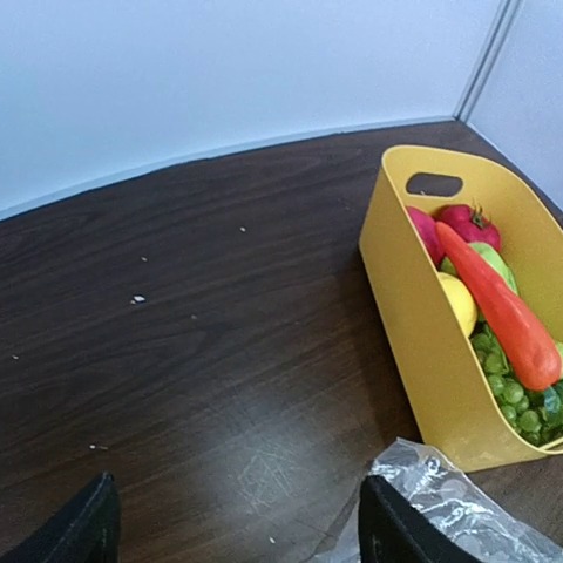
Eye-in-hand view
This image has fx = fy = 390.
1. Would turning the camera to the left make the yellow lemon drift toward the edge of the frame?
yes
2. Which side of the gripper, from the camera's view, would a correct description put the orange carrot on, left or right?
right
3. If this photo were flipped horizontally, would the yellow lemon appear on the right or left side of the gripper?
left
4. Moving the orange carrot the least distance sideways to touch a side border, which border, right or left, would it touch?
right
